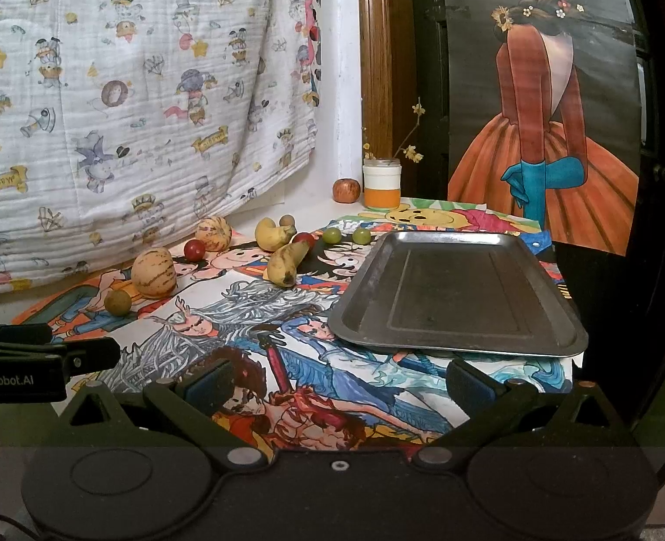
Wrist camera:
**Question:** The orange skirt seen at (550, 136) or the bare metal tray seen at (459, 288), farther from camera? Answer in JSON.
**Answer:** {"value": "orange skirt"}

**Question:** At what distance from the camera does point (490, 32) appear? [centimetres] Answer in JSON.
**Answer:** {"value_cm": 65.3}

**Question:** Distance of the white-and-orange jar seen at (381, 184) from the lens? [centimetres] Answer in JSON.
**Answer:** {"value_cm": 65.8}

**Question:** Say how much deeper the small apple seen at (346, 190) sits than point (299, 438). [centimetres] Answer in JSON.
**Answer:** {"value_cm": 58.6}

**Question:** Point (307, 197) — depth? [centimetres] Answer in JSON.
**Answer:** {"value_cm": 72.0}

